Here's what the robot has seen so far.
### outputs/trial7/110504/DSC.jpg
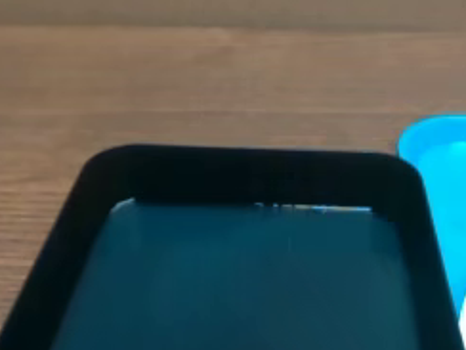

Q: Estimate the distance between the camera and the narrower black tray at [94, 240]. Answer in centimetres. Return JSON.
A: {"answer_cm": 35.5}
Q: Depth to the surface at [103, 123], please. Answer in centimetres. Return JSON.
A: {"answer_cm": 47.1}
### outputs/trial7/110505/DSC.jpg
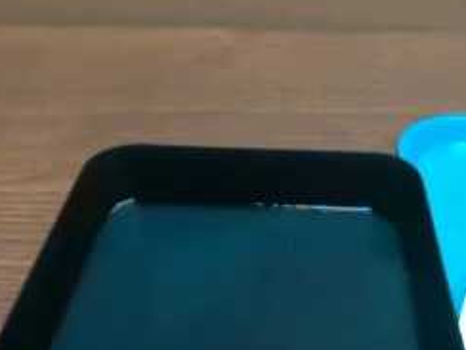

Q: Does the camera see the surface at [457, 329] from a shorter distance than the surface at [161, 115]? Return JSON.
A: {"answer": true}
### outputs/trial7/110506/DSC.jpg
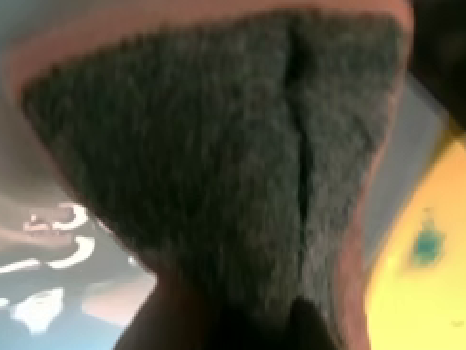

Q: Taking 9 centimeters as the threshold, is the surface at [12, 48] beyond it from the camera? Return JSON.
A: {"answer": true}
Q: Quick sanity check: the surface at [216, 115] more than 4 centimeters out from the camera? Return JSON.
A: {"answer": true}
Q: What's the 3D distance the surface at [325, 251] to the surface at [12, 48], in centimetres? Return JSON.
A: {"answer_cm": 7.3}
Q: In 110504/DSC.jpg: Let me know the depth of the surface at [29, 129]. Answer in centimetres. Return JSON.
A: {"answer_cm": 46.7}
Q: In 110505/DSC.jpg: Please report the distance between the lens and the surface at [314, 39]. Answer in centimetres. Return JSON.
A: {"answer_cm": 58.8}
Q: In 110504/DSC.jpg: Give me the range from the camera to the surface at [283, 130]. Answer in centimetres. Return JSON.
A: {"answer_cm": 45.6}
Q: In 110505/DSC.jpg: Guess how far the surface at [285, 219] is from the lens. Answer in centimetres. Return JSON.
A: {"answer_cm": 36.8}
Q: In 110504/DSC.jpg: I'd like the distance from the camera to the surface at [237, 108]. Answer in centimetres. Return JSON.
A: {"answer_cm": 48.4}
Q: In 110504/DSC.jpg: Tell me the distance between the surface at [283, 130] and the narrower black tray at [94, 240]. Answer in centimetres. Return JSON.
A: {"answer_cm": 16.7}
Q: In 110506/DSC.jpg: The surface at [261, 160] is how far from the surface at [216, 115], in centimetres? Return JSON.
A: {"answer_cm": 0.9}
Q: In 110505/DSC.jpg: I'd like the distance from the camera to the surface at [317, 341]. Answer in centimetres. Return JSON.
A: {"answer_cm": 29.7}
